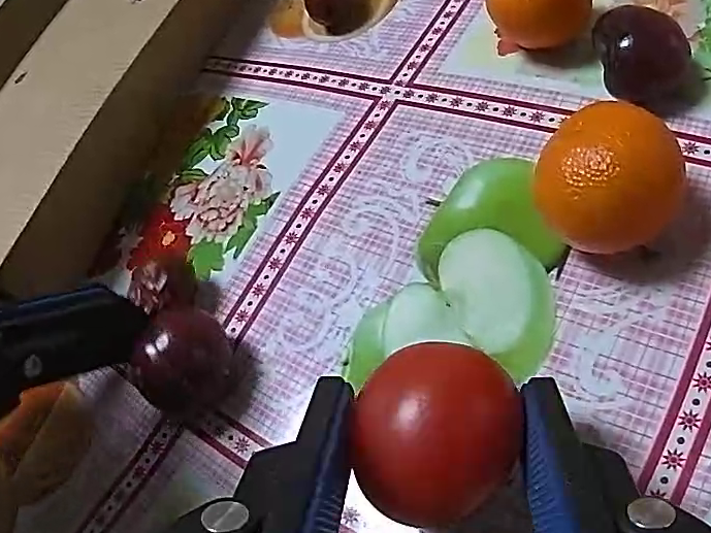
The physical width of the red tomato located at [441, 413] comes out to 0.033 m.
